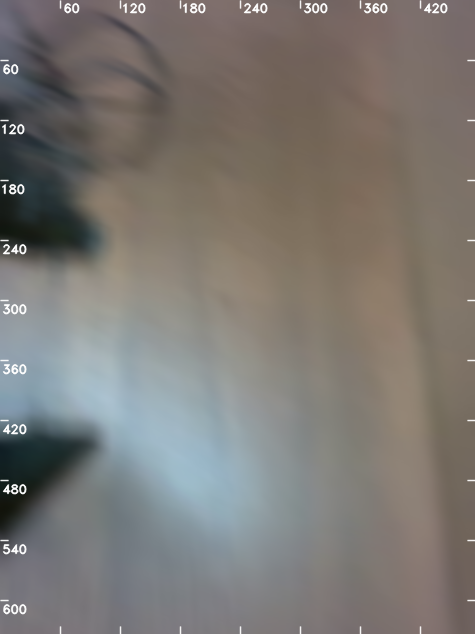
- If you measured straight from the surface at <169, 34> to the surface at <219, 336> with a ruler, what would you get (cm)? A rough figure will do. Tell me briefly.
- Estimated: 44 cm.
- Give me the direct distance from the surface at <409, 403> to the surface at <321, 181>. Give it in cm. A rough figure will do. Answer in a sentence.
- That's roughly 31 cm.
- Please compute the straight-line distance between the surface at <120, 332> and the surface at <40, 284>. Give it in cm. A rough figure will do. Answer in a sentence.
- It comes to 10 cm.
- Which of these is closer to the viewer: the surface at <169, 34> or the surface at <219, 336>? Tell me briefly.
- Going with the surface at <219, 336>.
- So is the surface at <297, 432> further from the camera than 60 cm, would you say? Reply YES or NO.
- NO
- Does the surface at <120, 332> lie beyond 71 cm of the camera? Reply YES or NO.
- NO
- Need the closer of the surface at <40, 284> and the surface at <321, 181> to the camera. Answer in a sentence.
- That would be the surface at <40, 284>.
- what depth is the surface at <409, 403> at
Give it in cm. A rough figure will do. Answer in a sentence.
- The camera is 51 cm from the surface at <409, 403>.
